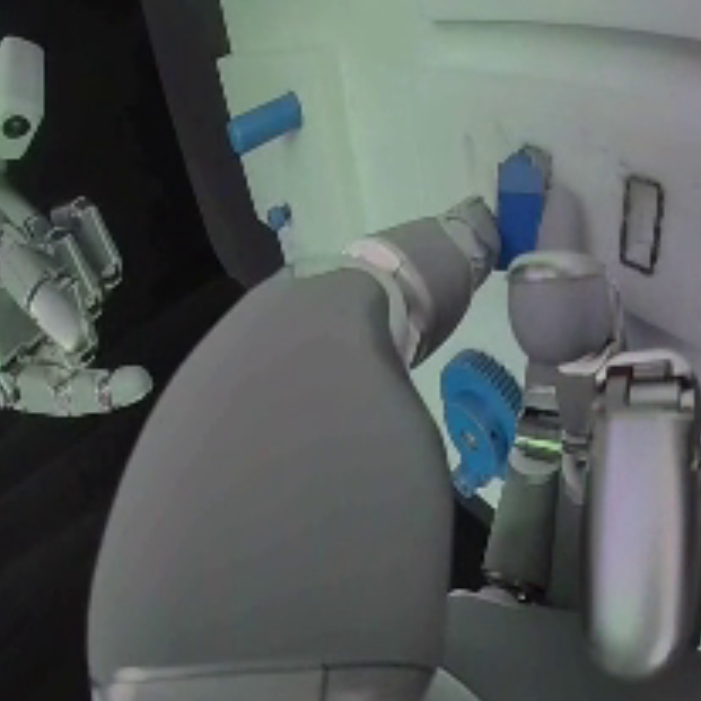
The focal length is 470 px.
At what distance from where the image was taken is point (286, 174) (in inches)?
11.40

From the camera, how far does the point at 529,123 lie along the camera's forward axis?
0.429 ft

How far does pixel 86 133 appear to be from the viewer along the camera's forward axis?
625 mm

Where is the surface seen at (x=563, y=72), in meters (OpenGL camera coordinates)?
(0.058, 0.065, -0.113)

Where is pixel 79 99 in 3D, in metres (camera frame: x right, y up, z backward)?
(-0.409, 0.278, -0.595)

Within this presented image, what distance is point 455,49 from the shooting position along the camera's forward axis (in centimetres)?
14.3

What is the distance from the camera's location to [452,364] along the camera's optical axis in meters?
0.23

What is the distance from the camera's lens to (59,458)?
0.95m

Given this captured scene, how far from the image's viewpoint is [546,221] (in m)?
0.14

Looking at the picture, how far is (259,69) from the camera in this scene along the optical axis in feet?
0.87

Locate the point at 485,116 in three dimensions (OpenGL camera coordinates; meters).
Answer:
(0.044, 0.064, -0.145)

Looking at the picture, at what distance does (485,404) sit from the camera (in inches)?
8.53

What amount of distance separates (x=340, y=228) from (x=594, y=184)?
6.37 inches

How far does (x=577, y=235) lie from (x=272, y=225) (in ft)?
0.73

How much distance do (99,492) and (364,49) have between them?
0.90 meters
